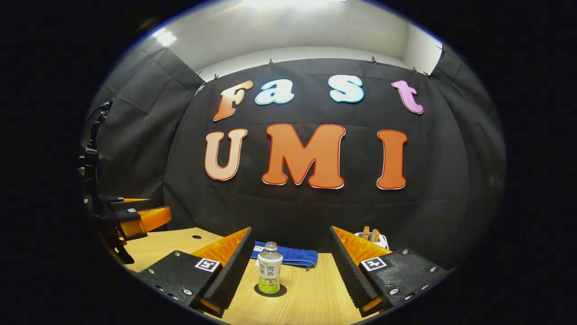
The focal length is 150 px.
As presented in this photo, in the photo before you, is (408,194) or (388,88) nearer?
(408,194)

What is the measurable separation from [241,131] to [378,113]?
0.763m

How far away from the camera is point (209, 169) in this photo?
2.459 feet

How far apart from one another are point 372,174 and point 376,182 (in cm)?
4.5

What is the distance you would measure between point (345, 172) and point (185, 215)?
1040 mm

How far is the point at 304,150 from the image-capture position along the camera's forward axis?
0.651 metres

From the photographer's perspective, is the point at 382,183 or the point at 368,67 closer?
the point at 382,183

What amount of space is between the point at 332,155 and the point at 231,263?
1.984 ft

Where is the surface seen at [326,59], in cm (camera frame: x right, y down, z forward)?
(30.0, -99.4, 85.2)

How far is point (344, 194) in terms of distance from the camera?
0.572 m

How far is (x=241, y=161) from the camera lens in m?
0.721

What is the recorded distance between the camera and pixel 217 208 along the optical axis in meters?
0.702

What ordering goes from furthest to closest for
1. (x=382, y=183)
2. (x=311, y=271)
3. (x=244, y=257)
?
1. (x=382, y=183)
2. (x=311, y=271)
3. (x=244, y=257)

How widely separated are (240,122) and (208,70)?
1.469 metres

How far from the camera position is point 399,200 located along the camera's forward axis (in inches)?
19.36

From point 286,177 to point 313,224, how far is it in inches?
10.52

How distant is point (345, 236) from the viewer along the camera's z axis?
114mm

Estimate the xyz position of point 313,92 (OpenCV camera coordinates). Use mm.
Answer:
(142, -495, 757)

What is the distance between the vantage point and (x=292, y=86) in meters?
0.823

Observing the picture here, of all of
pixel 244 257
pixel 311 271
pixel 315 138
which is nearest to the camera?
pixel 244 257

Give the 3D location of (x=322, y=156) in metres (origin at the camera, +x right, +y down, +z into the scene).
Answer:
(0.147, -0.046, 0.625)

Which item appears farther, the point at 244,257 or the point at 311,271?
the point at 311,271

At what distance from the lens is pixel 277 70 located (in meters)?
0.916
